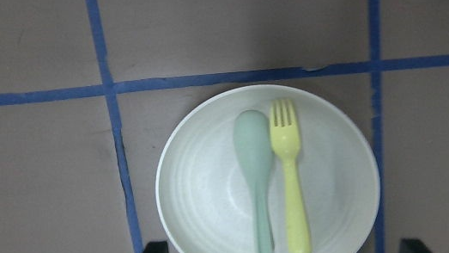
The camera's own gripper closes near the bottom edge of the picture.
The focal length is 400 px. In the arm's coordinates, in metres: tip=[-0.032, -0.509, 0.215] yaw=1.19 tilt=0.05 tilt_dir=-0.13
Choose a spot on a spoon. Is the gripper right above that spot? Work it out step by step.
Spoon: pixel (251, 139)
Where the gripper would land: (269, 139)
Offset right in the picture ≈ -0.015 m
Offset up in the picture ≈ -0.002 m
Picture right, in the arm's axes = (cos(yaw), sin(yaw)) = (cos(1.19), sin(1.19)) = (0.372, 0.928)
Picture up, in the arm's axes = (-sin(yaw), cos(yaw)) = (-0.928, 0.372)
Move = offset right · picture right + offset up · picture up = -0.015 · (0.372, 0.928) + (-0.002) · (-0.928, 0.372) = (-0.004, -0.015) m
Target = tip + move = (-0.032, -0.509) + (-0.004, -0.015) = (-0.036, -0.524) m
Length of the move = √((-0.004)² + (-0.015)²) = 0.016 m
Lined up (within 0.02 m)? 0.016 < 0.02, so yes
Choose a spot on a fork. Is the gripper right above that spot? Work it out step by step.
Fork: pixel (284, 128)
Where the gripper would land: (269, 139)
Offset right in the picture ≈ 0.013 m
Offset up in the picture ≈ 0.010 m
Picture right, in the arm's axes = (cos(yaw), sin(yaw)) = (cos(1.19), sin(1.19)) = (0.372, 0.928)
Picture up, in the arm's axes = (-sin(yaw), cos(yaw)) = (-0.928, 0.372)
Move = offset right · picture right + offset up · picture up = 0.013 · (0.372, 0.928) + 0.010 · (-0.928, 0.372) = (-0.004, 0.016) m
Target = tip + move = (-0.032, -0.509) + (-0.004, 0.016) = (-0.036, -0.493) m
Length of the move = √((-0.004)² + 0.016²) = 0.016 m
Lined up (within 0.02 m)? 0.016 < 0.02, so yes
